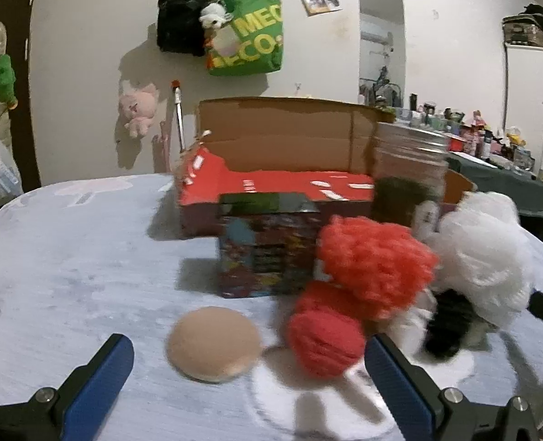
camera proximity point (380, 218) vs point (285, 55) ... Point (380, 218).
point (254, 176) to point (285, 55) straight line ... 103.6 centimeters.
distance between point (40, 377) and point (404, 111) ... 169.0 centimeters.
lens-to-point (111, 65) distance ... 106.0 centimeters.
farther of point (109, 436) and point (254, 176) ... Point (254, 176).
